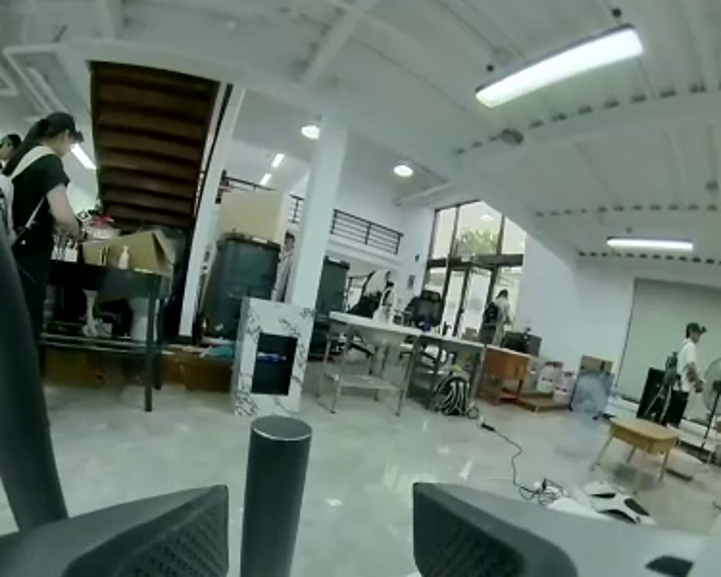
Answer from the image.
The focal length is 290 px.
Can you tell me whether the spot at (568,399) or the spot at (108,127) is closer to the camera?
the spot at (108,127)
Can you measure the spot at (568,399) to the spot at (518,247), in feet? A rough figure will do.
approximately 10 feet
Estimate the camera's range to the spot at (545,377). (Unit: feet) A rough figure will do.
approximately 15 feet
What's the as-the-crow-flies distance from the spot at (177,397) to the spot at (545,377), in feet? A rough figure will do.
approximately 18 feet
